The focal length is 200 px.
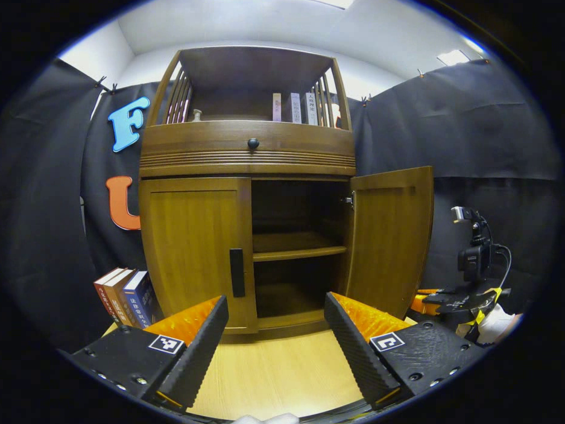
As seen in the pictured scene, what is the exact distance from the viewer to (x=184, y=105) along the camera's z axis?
587mm

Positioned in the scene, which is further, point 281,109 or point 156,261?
point 281,109

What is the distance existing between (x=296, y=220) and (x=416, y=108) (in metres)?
0.937

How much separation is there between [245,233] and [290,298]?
1.487 ft

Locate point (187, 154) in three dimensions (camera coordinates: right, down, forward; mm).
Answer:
(-211, -147, 374)

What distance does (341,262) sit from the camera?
1.751 ft

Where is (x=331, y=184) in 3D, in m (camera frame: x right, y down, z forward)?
(0.158, -0.099, 0.602)

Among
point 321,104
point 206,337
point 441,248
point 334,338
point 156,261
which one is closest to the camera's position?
point 206,337

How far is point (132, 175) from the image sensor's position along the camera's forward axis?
692 millimetres

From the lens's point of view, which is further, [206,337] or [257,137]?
[257,137]

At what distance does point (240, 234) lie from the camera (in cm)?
43.0

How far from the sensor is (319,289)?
2.340ft

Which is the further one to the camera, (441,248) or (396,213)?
(441,248)

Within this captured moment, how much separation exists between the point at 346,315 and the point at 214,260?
1.243 ft

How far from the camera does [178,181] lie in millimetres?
377

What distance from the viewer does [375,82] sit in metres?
1.079

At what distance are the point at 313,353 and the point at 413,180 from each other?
1.964ft

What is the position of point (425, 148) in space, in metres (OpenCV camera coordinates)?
(0.710, -0.356, 0.716)

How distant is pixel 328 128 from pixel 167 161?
404 millimetres

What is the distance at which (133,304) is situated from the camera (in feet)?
1.172

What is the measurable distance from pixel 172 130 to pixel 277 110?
0.404m

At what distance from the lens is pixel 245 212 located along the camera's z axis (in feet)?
1.401

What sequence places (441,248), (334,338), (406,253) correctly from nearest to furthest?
1. (406,253)
2. (334,338)
3. (441,248)
